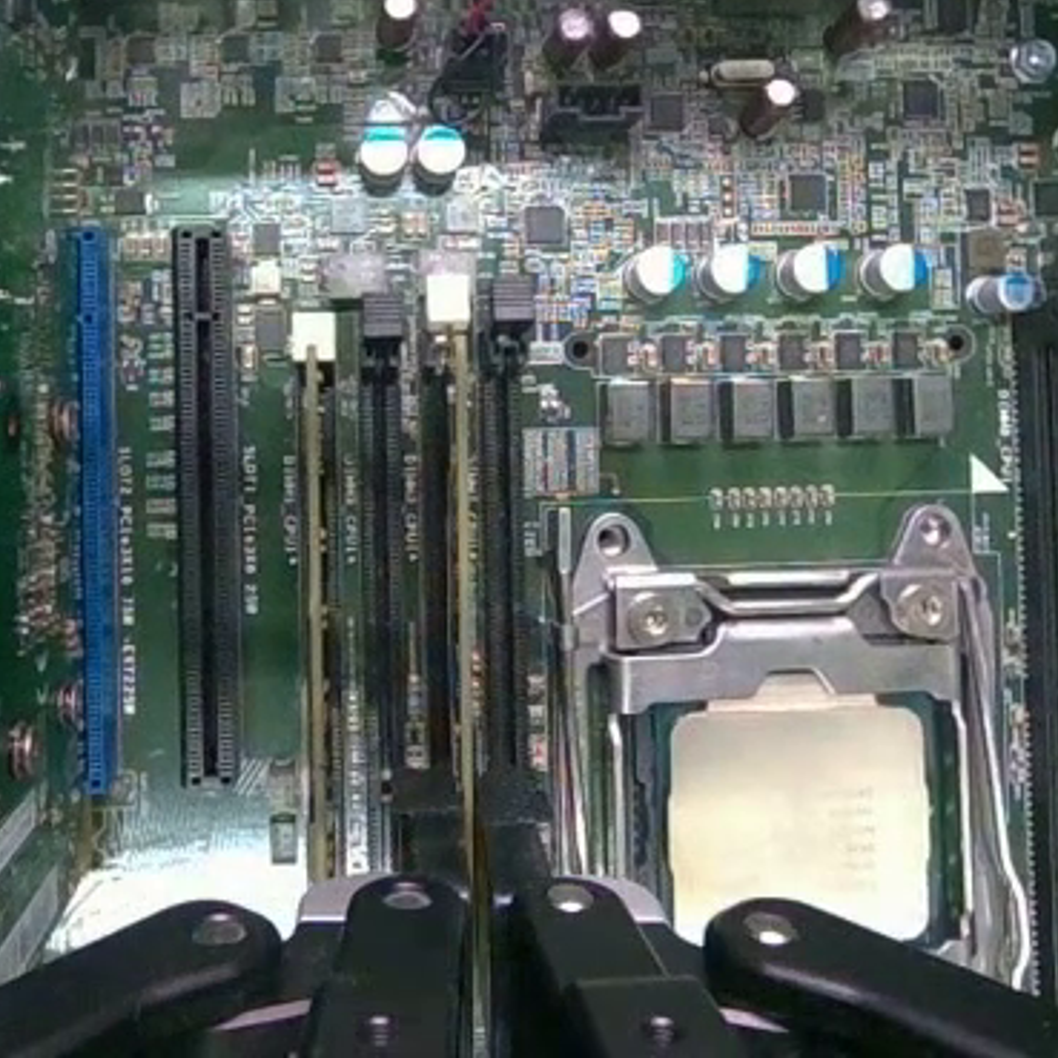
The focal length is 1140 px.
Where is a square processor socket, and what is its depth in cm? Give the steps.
Position in the image: (795, 792)
Edge pixels: (666, 811), (930, 811)
Size in the image = 930 − 666 = 264 px
Actual size ≈ 4.4 cm
Depth = focal length × actual size / size in the image = 1140 × 4.4 / 264 = 19.0 cm
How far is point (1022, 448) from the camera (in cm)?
19.6
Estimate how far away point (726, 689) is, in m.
0.186
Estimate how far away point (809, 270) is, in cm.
18.7
